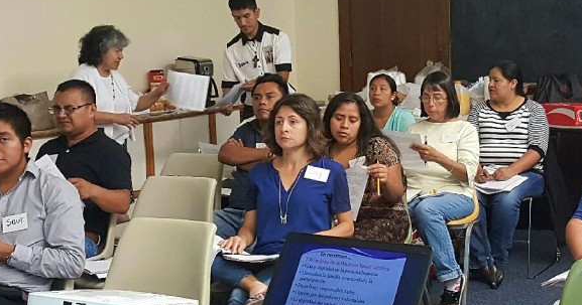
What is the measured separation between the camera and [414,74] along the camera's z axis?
28.2ft

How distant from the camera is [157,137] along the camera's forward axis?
24.1ft

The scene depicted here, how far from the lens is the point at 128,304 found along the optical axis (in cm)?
211

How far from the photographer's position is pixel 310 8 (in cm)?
909

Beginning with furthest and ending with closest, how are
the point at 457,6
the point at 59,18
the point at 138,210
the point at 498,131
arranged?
the point at 457,6
the point at 59,18
the point at 498,131
the point at 138,210

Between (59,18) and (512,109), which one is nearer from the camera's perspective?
(512,109)

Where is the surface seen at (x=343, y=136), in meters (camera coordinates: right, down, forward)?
(0.24, -0.07, 4.42)

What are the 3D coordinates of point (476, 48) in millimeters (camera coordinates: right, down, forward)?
(1566, -876, 8157)

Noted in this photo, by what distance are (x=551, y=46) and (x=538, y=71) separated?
0.74 ft

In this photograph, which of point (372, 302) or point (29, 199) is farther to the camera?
point (29, 199)

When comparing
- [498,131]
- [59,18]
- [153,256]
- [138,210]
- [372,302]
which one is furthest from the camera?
[59,18]

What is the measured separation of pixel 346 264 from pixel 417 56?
6.52m

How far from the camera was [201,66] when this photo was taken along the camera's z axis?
7.53m

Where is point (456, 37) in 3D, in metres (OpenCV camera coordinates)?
(1.42, -0.98, 8.28)

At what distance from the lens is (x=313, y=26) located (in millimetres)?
9086

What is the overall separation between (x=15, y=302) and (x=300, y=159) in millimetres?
1249

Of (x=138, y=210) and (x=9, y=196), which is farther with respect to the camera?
(x=138, y=210)

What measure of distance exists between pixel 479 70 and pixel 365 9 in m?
1.26

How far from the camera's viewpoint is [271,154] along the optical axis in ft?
14.2

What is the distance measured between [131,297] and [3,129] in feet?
4.30

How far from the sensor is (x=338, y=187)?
149 inches

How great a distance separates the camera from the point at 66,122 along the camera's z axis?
4311mm

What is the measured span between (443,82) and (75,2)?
286cm
